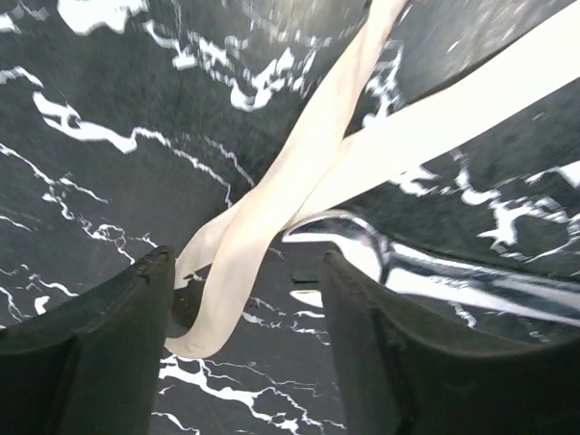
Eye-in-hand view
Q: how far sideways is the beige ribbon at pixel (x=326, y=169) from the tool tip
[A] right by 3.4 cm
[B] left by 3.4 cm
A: A
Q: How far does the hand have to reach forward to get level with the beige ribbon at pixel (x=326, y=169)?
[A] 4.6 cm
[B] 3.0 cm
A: A
